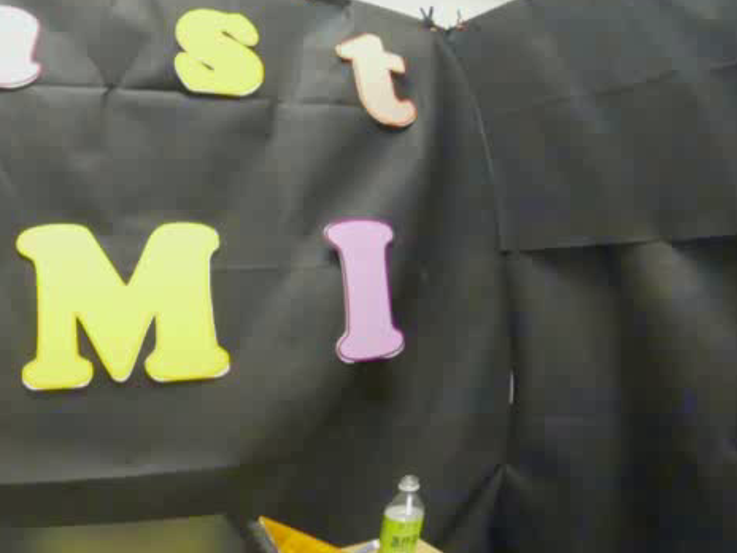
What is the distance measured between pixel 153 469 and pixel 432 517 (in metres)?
0.661

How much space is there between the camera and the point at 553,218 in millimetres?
1149

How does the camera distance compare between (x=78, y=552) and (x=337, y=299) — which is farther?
(x=337, y=299)

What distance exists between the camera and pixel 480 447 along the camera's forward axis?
1.138m

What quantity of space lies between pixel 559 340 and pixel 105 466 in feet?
3.173

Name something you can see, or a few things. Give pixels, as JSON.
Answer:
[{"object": "small clear bottle", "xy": [401, 525]}]

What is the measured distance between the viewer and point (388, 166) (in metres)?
1.121

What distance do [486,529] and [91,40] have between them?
1.511 m

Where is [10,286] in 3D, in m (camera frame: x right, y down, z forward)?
(-0.538, 0.006, 0.658)

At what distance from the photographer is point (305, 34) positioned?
1118 millimetres

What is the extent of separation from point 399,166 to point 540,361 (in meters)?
0.572

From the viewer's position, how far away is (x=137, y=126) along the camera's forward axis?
0.839m

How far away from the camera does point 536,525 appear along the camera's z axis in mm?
1063

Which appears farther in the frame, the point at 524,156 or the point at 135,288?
the point at 524,156

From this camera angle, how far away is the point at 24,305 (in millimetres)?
665

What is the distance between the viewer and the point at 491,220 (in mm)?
1256

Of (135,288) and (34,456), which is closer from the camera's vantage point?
(34,456)

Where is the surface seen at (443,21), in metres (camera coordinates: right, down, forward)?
(0.330, -0.857, 1.399)
